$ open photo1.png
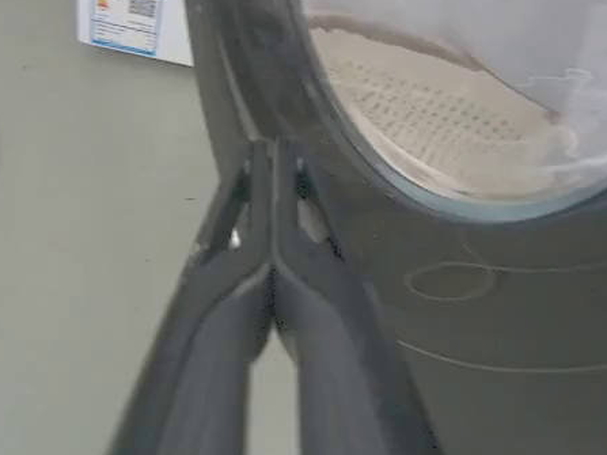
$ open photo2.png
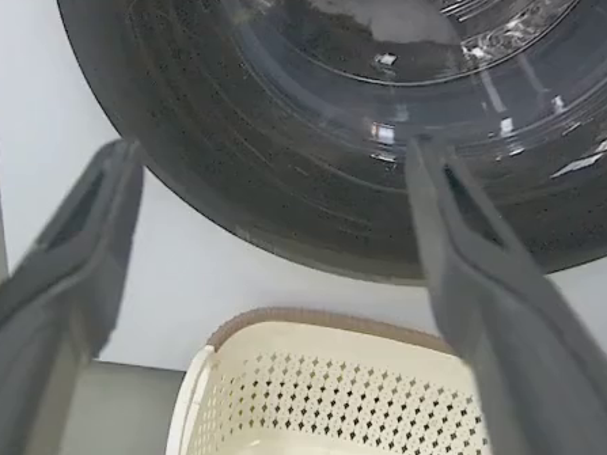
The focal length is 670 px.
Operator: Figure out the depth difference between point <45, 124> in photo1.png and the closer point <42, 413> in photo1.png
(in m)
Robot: 0.102 m
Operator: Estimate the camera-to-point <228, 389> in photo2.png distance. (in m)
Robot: 0.622 m
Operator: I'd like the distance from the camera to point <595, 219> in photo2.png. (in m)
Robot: 0.486 m
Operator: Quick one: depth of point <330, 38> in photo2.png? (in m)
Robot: 0.475 m
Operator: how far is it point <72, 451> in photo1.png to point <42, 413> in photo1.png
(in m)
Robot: 0.038 m
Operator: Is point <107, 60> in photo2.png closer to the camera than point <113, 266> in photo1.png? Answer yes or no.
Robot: Yes
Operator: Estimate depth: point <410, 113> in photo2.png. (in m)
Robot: 0.500 m
